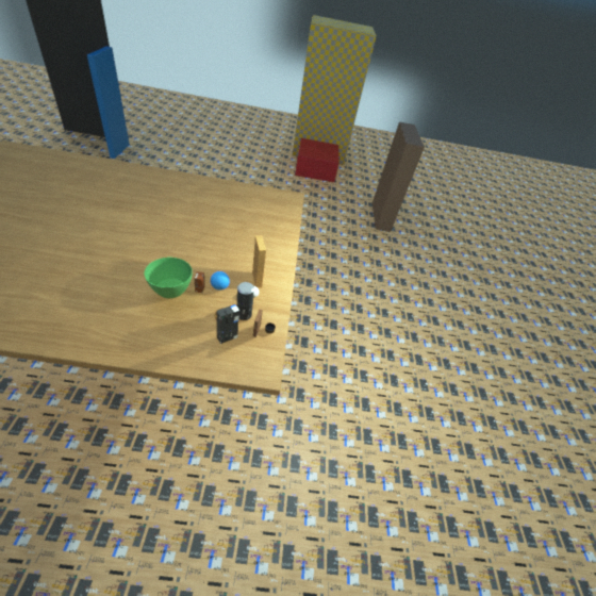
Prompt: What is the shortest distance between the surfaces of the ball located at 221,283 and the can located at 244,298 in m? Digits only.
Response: 0.097

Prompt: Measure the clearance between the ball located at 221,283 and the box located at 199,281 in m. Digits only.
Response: 0.019

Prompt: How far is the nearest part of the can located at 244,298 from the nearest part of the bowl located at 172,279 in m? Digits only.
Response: 0.174

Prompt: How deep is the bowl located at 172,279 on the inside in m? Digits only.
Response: 0.075

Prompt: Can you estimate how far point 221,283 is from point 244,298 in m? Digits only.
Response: 0.160

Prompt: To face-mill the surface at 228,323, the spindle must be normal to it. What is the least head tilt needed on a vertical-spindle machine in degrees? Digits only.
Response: 90

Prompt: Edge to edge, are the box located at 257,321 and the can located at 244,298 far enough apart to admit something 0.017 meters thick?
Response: Yes

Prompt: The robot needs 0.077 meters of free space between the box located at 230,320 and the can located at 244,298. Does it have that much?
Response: No

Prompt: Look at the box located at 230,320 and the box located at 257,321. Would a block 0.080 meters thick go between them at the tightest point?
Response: No

